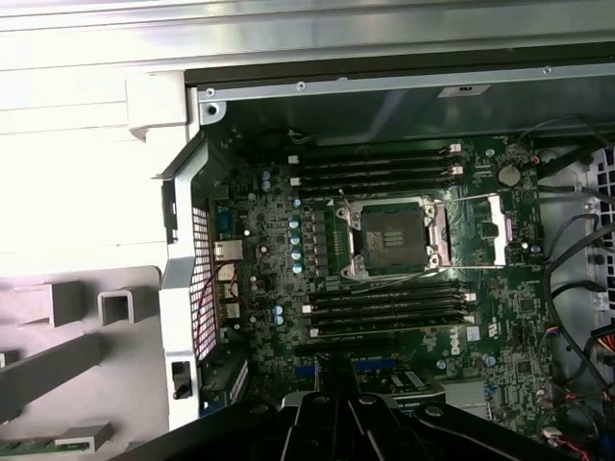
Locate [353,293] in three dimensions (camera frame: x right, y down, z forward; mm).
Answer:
(44, 51, 353)

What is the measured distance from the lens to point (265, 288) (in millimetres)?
347

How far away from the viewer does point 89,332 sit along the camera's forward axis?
0.365 meters

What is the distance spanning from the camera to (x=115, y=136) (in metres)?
0.374

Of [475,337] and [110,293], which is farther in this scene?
[475,337]

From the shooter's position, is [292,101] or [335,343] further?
[335,343]

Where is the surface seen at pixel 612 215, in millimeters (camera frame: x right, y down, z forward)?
(284, -21, 348)

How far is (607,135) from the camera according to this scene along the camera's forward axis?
35.3 cm

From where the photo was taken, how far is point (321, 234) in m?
0.349

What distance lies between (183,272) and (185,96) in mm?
97

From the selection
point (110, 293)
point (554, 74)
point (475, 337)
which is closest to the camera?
point (554, 74)

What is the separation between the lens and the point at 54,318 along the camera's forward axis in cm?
32.8

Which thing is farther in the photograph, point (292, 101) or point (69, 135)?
point (69, 135)

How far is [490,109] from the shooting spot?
0.287m

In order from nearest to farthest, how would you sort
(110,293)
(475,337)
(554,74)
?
(554,74) < (110,293) < (475,337)

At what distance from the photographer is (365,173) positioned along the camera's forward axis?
356 mm

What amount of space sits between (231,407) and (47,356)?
0.868ft

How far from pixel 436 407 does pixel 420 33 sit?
0.375 meters

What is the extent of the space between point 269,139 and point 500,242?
0.675 feet

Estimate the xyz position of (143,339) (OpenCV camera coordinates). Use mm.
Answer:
(-157, 98, 366)

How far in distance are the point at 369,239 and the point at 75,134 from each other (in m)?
0.307

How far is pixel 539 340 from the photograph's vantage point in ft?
1.165

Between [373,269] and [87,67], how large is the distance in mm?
344
